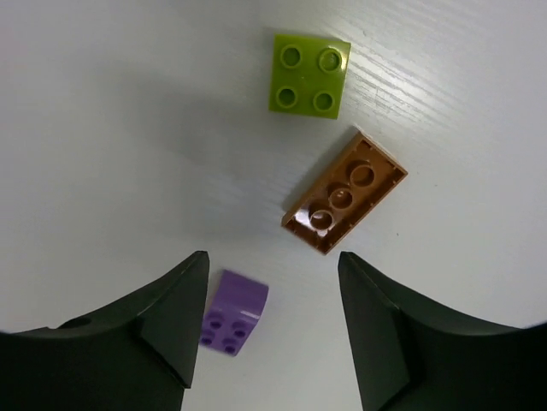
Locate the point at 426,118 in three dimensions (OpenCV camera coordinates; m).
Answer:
(0.072, -0.045, 0.164)

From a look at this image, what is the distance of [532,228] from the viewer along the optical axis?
19.1 centimetres

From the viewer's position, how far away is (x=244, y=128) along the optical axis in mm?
168

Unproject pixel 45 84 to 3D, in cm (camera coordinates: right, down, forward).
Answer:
(-11.3, -6.0, 16.0)

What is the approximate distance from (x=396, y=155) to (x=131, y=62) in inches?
5.38

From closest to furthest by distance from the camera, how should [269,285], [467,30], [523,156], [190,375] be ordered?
1. [190,375]
2. [467,30]
3. [523,156]
4. [269,285]

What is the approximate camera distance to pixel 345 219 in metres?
0.183

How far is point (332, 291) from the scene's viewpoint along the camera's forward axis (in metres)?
0.216

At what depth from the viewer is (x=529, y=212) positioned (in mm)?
187

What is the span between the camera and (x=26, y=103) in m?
0.165

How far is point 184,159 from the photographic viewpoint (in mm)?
177

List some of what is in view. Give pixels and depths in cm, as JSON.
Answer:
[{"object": "orange brick", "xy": [344, 191], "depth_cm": 17.5}, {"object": "lime brick", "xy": [308, 73], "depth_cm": 13.8}]

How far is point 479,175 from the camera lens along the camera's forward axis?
177 mm

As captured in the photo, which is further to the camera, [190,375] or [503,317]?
[503,317]

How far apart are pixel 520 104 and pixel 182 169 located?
171 millimetres

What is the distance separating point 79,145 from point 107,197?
3.1 centimetres

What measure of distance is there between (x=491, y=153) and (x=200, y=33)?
154 mm

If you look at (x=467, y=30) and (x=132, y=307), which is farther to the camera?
(x=467, y=30)
